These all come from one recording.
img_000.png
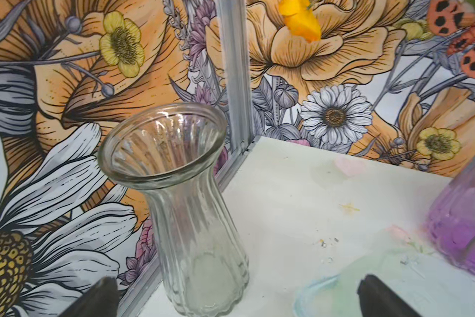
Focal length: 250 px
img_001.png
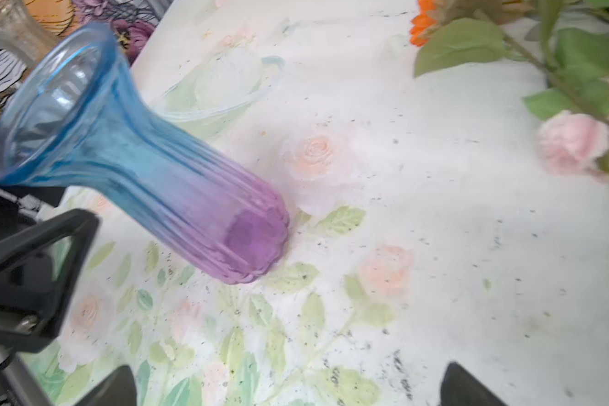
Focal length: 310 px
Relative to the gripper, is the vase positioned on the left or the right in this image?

left

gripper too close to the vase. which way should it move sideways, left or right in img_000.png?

right

